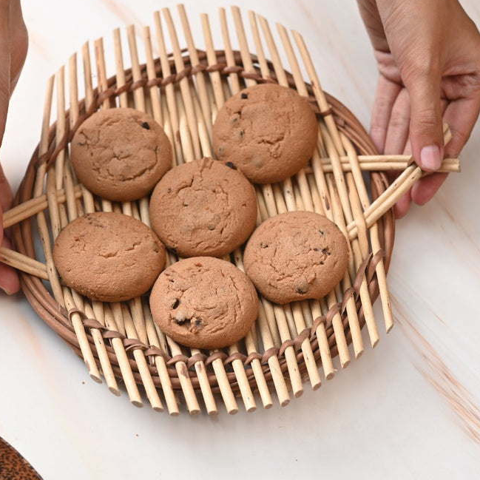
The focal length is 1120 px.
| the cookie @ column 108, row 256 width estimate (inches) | 2 |
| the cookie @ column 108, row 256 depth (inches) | 23 |
